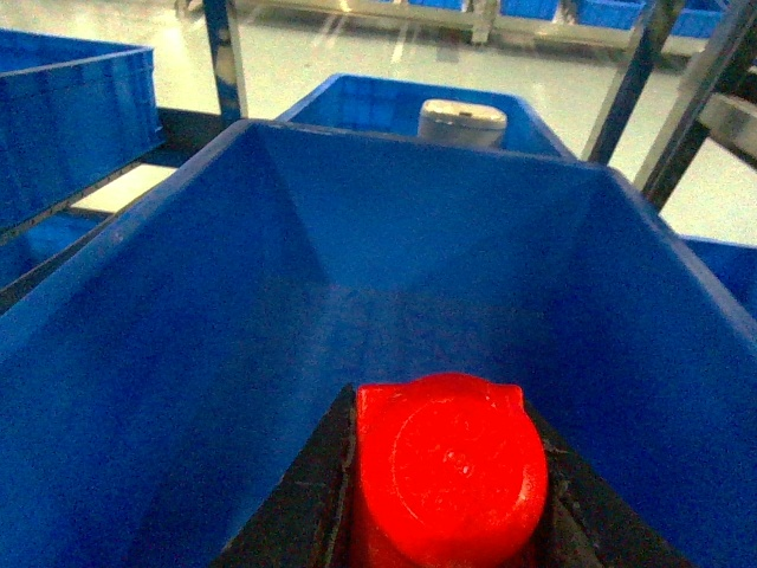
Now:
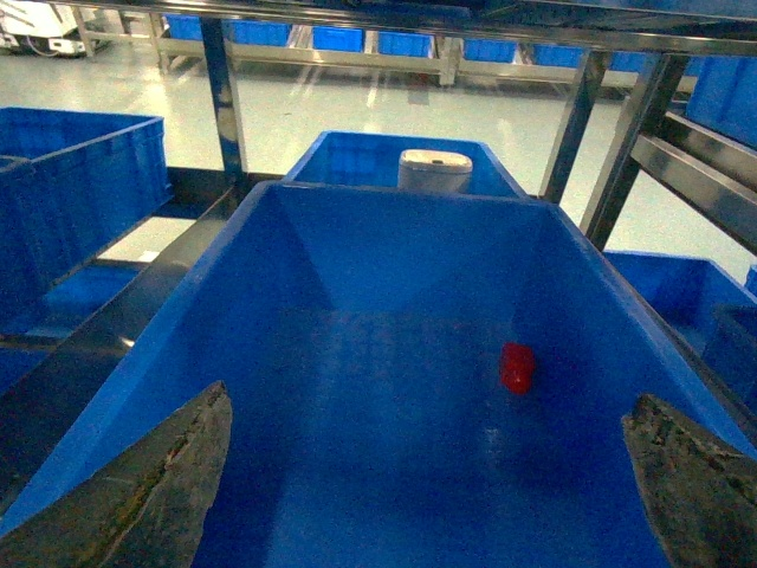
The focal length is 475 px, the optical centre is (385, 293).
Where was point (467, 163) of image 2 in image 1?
[501, 118]
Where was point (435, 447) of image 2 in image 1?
hidden
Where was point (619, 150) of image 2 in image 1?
[685, 110]
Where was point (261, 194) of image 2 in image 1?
[239, 133]
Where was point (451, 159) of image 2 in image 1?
[481, 112]
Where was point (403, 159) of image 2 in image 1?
[426, 109]
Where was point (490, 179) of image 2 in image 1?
[527, 137]
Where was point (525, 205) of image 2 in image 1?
[574, 167]
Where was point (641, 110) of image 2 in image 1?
[720, 62]
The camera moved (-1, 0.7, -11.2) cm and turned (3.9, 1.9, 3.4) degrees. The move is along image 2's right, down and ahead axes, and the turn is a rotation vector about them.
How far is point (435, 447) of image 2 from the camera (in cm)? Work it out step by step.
In image 1: hidden, so can't triangulate
Estimated depth ~ 45.7 cm
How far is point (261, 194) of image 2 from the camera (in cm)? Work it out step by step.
In image 1: (239, 133)
Lens distortion: small
With the camera's turn undone = (239, 133) rotated by (-3.9, -1.9, -3.4) degrees = (216, 176)
Parallax in x = 216 - 261 = -45 px
Pixels from centre = 216 - 385 = -169 px
Depth = (focal length * move right - pixels from centre * move ahead) / parallax = (475 * (-1) - (-169) * (-11.2)) / (-45) = (-475 - 1892.8) / (-45) = -2367.8 / (-45) = 52.6 cm
